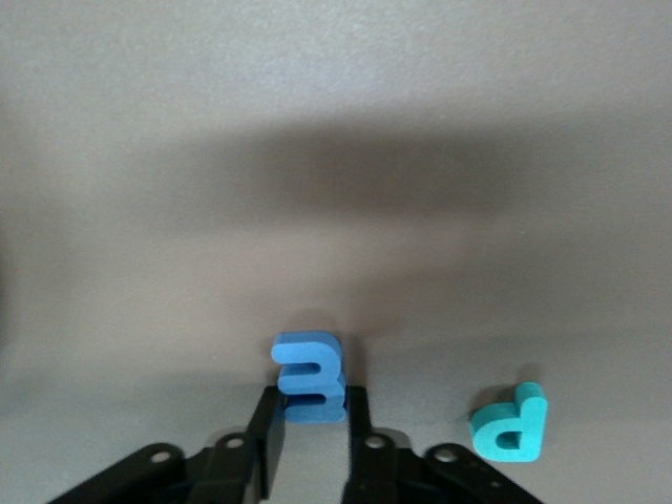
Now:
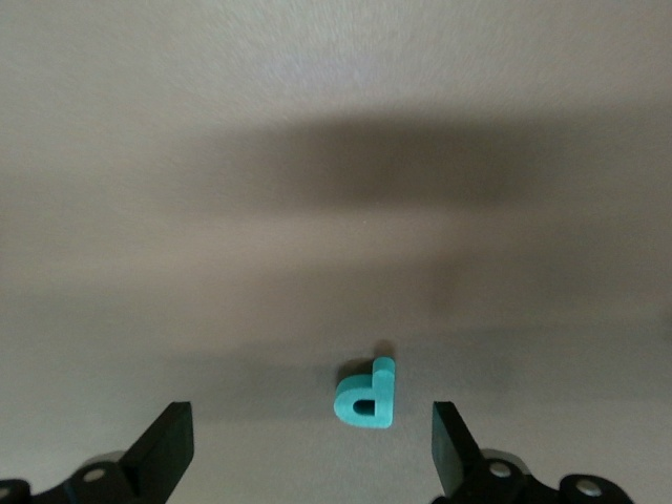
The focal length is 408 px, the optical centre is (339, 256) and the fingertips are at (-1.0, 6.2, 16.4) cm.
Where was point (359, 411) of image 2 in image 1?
[501, 445]
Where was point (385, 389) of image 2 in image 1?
[535, 418]
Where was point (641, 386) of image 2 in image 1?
out of view
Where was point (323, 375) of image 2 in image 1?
[456, 405]
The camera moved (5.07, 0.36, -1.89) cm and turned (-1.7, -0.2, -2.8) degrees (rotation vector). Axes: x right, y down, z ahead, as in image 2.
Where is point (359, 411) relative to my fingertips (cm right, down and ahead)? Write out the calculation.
Match in image 1: (501, 445)
Lens distortion: small
Corrected for the turn = (501, 445) rotated by (1.7, 0.2, 2.8) degrees = (491, 438)
Shift in x = 491 - 359 = 132 px
Pixels from centre = 491 - 339 = 152 px
Depth = (focal length · move right - pixels from centre · move ahead) / shift = (408 · 5.07 - 152 · (-1.89)) / 132 = (2068.56 - (-287.28)) / 132 = 2355.84 / 132 = 17.8 cm
Right of the camera = (x - centre x) · depth / focal length = (359 - 339) · 17.8 / 408 = 0.9 cm
Down from the camera = (y - centre y) · depth / focal length = (411 - 256) · 17.8 / 408 = 6.8 cm
Offset = (right, down, depth) - fingertips = (0.9, 6.8, 17.8) - (-1.0, 6.2, 16.4) = (1.9, 0.6, 1.4) cm
Between the fingers? maybe
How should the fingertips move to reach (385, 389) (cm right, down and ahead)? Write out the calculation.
Match in image 1: (535, 418)
Lens distortion: small
Corrected for the turn = (535, 418) rotated by (1.7, 0.2, 2.8) degrees = (527, 414)
Shift in x = 527 - 385 = 142 px
Pixels from centre = 527 - 339 = 188 px
Depth = (focal length · move right - pixels from centre · move ahead) / shift = (408 · 5.07 - 188 · (-1.89)) / 142 = (2068.56 - (-355.32)) / 142 = 2423.88 / 142 = 17.1 cm
Right of the camera = (x - centre x) · depth / focal length = (385 - 339) · 17.1 / 408 = 1.9 cm
Down from the camera = (y - centre y) · depth / focal length = (389 - 256) · 17.1 / 408 = 5.6 cm
Offset = (right, down, depth) - fingertips = (1.9, 5.6, 17.1) - (-1.0, 6.2, 16.4) = (2.9, -0.6, 0.7) cm
Between the fingers? maybe
